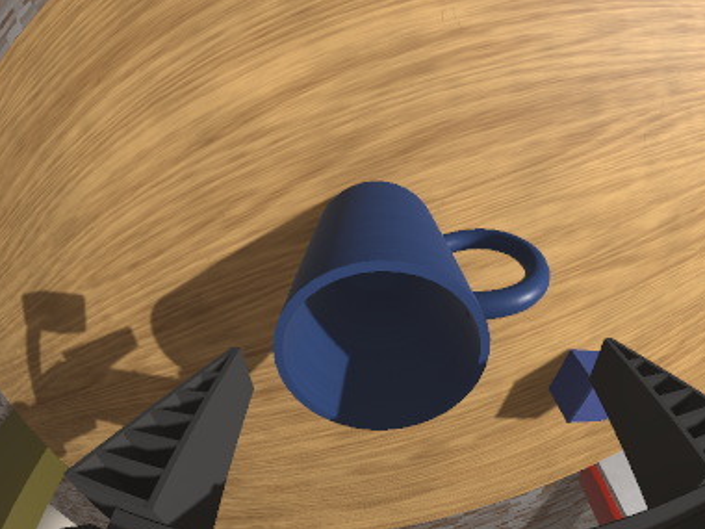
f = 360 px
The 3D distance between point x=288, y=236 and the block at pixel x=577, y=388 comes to 21.5 centimeters.
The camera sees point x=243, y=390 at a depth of 9.1 centimeters.
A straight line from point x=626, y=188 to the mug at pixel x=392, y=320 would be 16.6 centimeters long.
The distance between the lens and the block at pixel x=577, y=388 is 20.1 centimeters.
